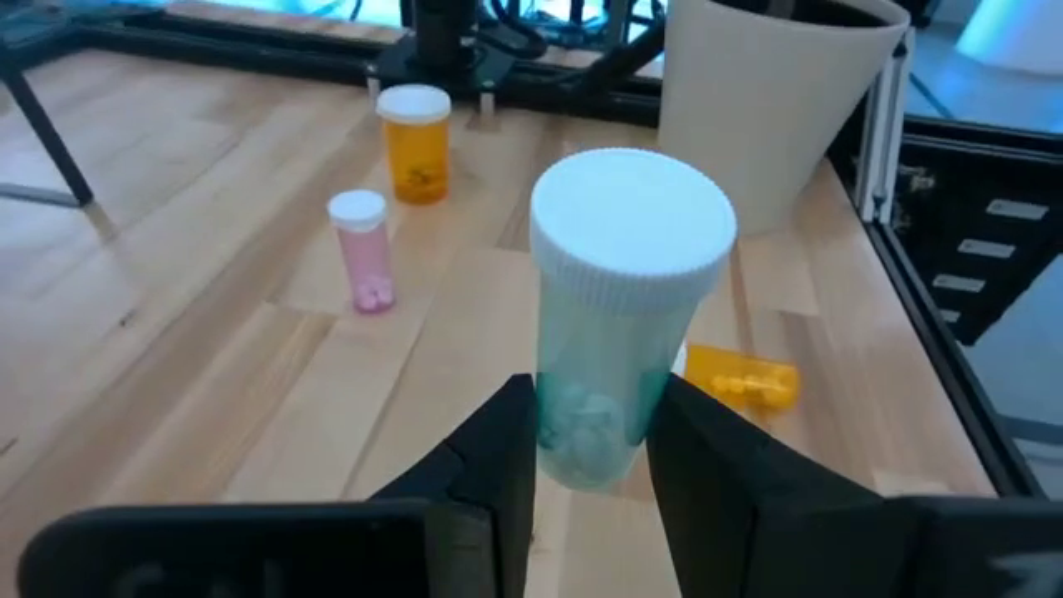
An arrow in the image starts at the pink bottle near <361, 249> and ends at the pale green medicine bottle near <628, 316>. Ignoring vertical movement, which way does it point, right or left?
right

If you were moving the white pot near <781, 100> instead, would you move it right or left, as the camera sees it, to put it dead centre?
left

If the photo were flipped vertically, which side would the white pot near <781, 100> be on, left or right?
right

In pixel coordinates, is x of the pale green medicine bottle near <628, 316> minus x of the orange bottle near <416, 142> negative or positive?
positive

